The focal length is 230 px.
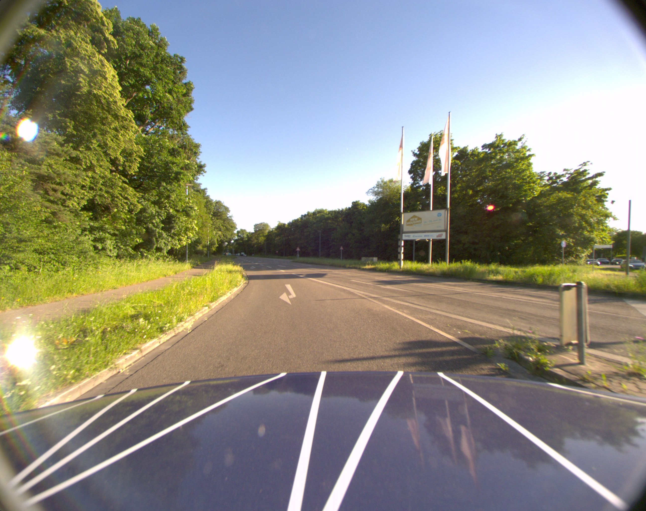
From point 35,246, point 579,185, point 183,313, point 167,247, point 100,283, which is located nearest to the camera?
point 183,313

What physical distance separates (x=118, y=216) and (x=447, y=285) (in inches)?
729

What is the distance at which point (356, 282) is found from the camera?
1309cm

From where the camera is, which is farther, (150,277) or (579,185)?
(579,185)

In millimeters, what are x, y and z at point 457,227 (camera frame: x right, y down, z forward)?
(18163, -4182, 30938)

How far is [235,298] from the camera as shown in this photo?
932 centimetres

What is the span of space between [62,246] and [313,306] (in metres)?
10.8

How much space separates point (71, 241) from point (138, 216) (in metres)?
6.05

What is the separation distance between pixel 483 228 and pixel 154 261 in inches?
1443

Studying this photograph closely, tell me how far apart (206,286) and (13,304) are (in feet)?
15.3

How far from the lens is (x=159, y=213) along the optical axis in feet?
57.6

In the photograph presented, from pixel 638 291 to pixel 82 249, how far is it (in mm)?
22738

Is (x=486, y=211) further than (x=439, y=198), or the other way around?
(x=439, y=198)

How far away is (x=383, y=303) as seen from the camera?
757 cm

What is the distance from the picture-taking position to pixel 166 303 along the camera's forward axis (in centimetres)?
699

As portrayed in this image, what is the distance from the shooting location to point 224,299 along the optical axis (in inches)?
326

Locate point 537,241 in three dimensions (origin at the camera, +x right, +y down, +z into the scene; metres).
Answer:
(24.43, -1.83, 26.00)

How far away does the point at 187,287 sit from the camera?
333 inches

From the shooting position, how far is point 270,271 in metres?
22.1

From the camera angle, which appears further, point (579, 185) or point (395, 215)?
point (395, 215)

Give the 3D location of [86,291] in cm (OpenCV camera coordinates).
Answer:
(-878, 123, 838)

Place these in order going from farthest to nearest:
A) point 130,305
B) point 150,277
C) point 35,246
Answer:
point 150,277 → point 35,246 → point 130,305

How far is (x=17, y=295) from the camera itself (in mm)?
6180
